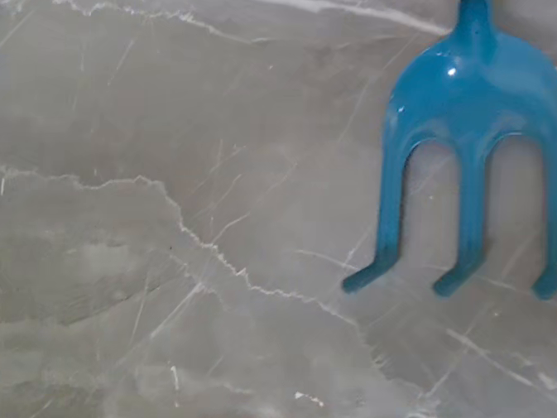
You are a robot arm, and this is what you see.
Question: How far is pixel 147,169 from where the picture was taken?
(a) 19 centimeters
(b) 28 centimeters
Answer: (b)

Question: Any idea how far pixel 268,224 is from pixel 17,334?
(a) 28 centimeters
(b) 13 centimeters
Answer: (b)

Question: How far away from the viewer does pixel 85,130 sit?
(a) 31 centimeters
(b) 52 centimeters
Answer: (a)

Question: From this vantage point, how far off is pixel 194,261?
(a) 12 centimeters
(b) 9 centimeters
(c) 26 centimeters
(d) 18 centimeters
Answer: (c)

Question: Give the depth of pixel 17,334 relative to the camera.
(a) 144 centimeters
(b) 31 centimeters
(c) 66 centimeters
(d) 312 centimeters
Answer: (b)

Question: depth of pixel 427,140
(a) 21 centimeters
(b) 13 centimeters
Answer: (a)

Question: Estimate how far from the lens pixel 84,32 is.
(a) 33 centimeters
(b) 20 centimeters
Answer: (a)

